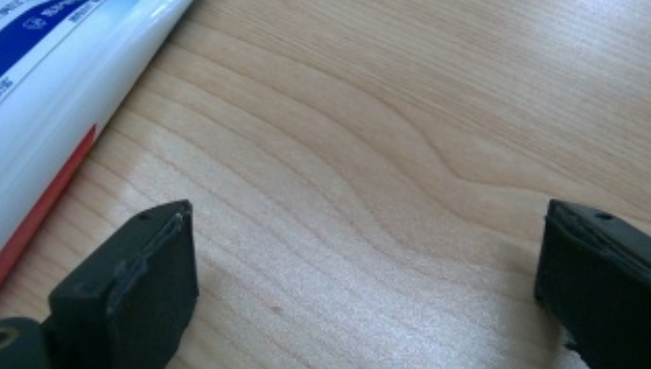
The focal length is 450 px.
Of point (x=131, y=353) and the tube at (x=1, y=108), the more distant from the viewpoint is the tube at (x=1, y=108).
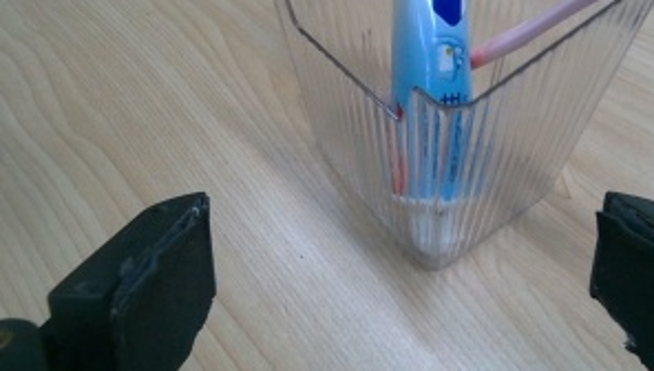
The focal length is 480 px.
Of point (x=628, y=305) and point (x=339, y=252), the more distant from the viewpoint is point (x=339, y=252).
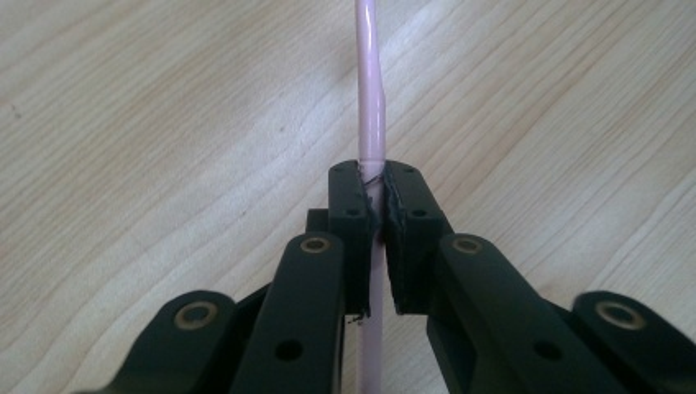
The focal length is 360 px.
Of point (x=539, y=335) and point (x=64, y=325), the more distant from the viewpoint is point (x=64, y=325).
